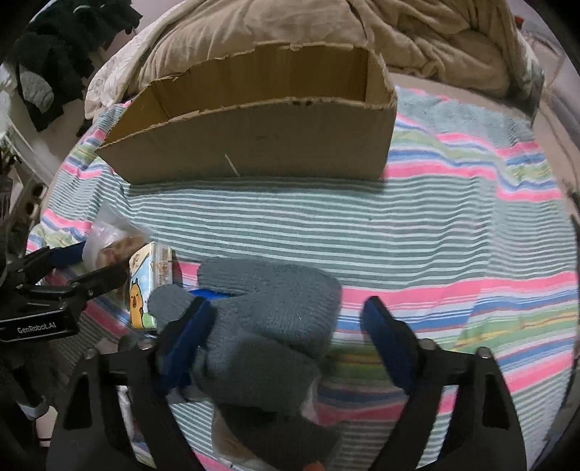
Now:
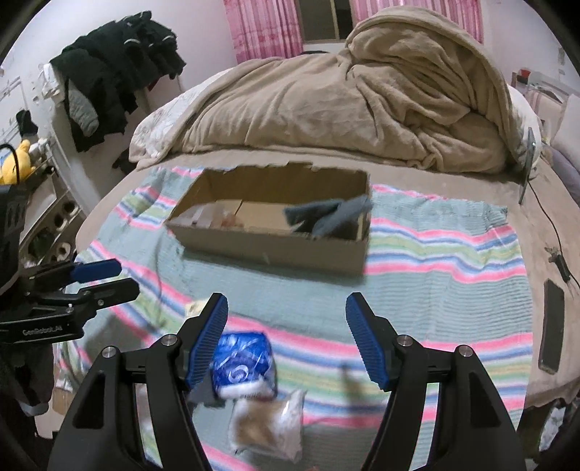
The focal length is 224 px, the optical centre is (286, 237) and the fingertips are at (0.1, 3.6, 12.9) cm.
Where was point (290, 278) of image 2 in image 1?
[275, 189]
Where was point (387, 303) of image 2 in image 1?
[427, 220]
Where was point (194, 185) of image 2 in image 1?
[137, 101]
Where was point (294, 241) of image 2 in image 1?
[273, 115]
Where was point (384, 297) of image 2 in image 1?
[421, 212]
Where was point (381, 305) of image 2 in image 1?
[420, 224]
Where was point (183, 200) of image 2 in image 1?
[122, 120]
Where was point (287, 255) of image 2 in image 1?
[265, 156]
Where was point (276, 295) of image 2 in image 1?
[254, 221]
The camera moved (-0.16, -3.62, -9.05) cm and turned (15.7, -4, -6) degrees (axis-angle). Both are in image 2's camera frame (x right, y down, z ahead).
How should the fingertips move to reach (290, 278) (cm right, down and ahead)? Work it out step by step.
Same point in image 1: (275, 189)
Lens distortion: small
Corrected for the turn = (275, 189) rotated by (-15.7, 4, 6) degrees = (293, 251)
Parallax in y = 251 − 278 = -27 px
Pixels from centre = 251 − 237 = 14 px
Depth = (focal length × move down − pixels from centre × move ahead) / parallax = (224 × (-3.62) − 14 × (-9.05)) / (-27) = (-810.88 − (-126.7)) / (-27) = -684.18 / (-27) = 25.3 cm
Right of the camera = (x − centre x) × depth / focal length = (290 − 286) × 25.3 / 224 = 0.5 cm
Down from the camera = (y − centre y) × depth / focal length = (278 − 237) × 25.3 / 224 = 4.6 cm
From the fingertips = (right, down, depth) − fingertips = (0.5, 4.6, 25.3) − (0.1, 3.6, 12.9) = (0.4, 1.0, 12.4) cm
Between the fingers? no
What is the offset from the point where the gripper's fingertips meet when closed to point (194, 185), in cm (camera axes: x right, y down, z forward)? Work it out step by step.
Same point in image 1: (137, 101)
Lens distortion: too large to triangulate
Depth ≈ 32.0 cm
Right of the camera ≈ -14.2 cm
Down from the camera ≈ -8.1 cm
From the fingertips = (right, down, depth) − fingertips = (-14.2, -8.1, 32.0) − (0.1, 3.6, 12.9) = (-14.3, -11.7, 19.1) cm
Between the fingers? no
